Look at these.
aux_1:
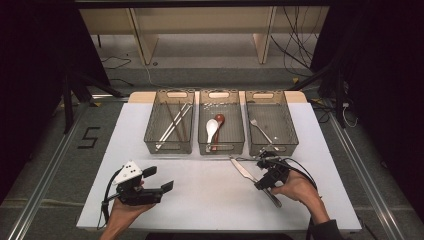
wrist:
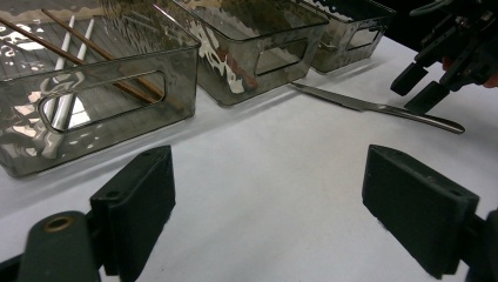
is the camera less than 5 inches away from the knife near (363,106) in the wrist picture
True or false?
false
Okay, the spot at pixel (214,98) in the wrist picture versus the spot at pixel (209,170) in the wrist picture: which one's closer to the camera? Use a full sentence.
Looking at the spot at pixel (214,98) in the wrist picture and the spot at pixel (209,170) in the wrist picture, what sits nearer the lens is the spot at pixel (209,170) in the wrist picture.
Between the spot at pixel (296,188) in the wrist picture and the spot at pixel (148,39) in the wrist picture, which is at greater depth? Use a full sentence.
For the spot at pixel (296,188) in the wrist picture versus the spot at pixel (148,39) in the wrist picture, the deeper object is the spot at pixel (148,39) in the wrist picture.
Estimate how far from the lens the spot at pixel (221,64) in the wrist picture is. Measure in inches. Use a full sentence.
Judging by eye, the spot at pixel (221,64) in the wrist picture is 9.6 inches from the camera.
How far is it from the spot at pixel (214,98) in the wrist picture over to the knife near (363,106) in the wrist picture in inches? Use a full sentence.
Going straight from the spot at pixel (214,98) in the wrist picture to the knife near (363,106) in the wrist picture covers 7.3 inches.
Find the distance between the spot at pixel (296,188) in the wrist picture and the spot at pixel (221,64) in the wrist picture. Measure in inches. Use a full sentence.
From the spot at pixel (296,188) in the wrist picture to the spot at pixel (221,64) in the wrist picture it is 5.3 inches.
